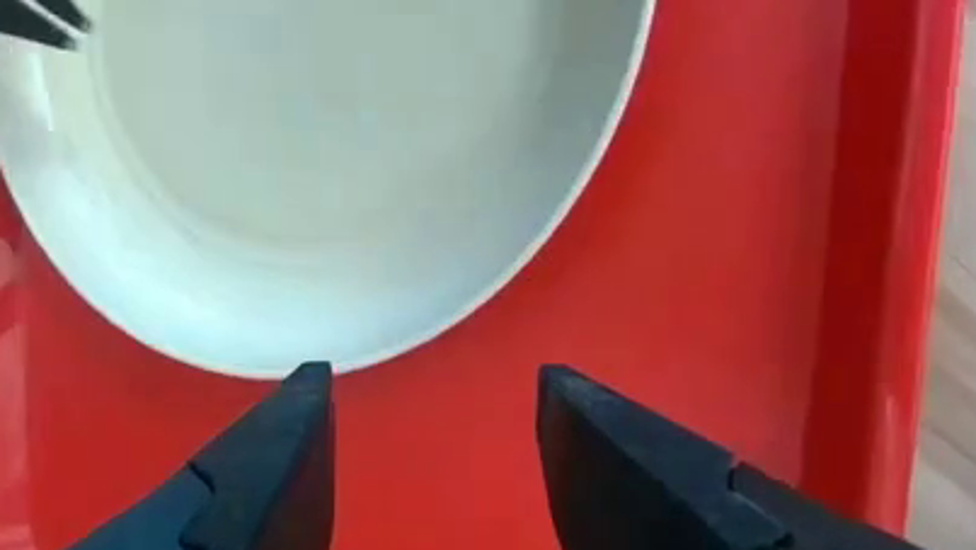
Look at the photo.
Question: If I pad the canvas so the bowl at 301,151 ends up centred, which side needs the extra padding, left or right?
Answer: left

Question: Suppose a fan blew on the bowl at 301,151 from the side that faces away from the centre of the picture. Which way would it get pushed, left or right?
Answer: right

